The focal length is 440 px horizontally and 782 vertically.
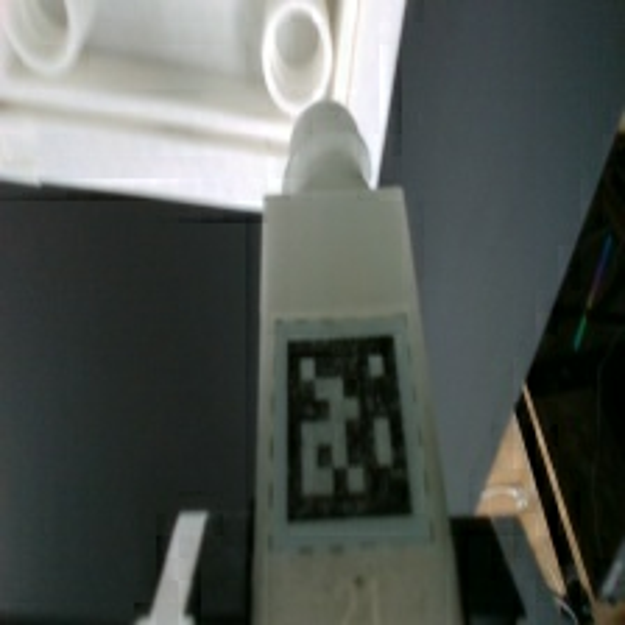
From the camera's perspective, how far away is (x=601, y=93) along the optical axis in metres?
0.251

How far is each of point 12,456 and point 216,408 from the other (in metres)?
0.156

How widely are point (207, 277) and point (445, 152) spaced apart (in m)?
0.152

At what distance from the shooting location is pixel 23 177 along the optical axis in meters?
0.215

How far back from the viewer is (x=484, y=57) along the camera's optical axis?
239 millimetres

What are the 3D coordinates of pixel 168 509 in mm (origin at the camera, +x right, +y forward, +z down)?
(-123, 366, 94)

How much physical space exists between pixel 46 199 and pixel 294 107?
0.509 ft

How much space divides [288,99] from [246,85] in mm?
32

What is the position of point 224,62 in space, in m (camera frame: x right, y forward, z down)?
(-0.048, 0.229, -0.072)

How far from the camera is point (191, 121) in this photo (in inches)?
8.43

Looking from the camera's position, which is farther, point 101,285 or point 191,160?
point 101,285

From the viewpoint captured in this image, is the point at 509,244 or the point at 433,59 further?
the point at 509,244

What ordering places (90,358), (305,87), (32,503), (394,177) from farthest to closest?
(32,503), (90,358), (394,177), (305,87)

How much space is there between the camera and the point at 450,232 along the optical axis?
280 mm

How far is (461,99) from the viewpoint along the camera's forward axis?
24.8 cm

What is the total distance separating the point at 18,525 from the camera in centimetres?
36.3

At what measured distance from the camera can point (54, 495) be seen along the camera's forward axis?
13.84 inches

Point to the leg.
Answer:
(341,364)
